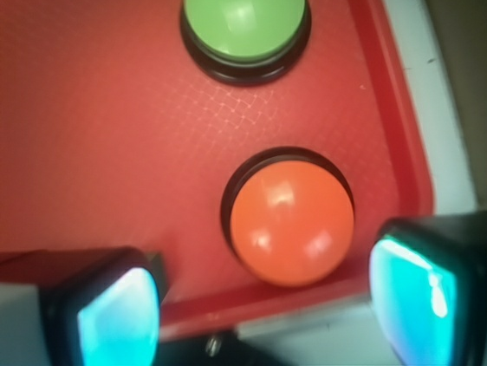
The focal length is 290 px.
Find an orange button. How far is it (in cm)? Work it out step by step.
Position in the image: (290, 222)
Edge pixels: (292, 160), (292, 286)
Apparent span = 286 - 160 = 126 px
Actual span ≈ 7.2 cm
Depth = focal length × actual span / apparent span = 290 × 7.2 / 126 = 16.6 cm
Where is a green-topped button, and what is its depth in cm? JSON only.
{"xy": [245, 7], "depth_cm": 16.1}
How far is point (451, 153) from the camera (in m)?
0.20
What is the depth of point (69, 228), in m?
0.19
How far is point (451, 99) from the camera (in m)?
0.20
